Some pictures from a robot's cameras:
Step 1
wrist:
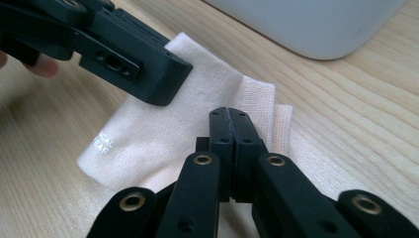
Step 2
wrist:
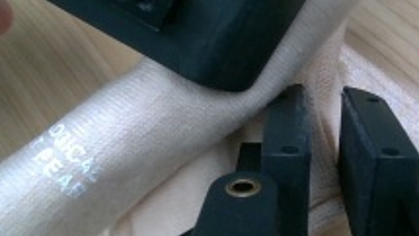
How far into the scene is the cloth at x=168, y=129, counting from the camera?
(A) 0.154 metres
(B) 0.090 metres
(B) 0.090 metres
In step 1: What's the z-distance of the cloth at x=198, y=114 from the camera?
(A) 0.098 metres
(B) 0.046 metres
(A) 0.098 metres
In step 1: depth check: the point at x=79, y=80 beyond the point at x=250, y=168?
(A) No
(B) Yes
(B) Yes
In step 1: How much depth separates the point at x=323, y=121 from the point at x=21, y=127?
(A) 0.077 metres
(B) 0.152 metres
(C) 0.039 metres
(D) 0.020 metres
(D) 0.020 metres
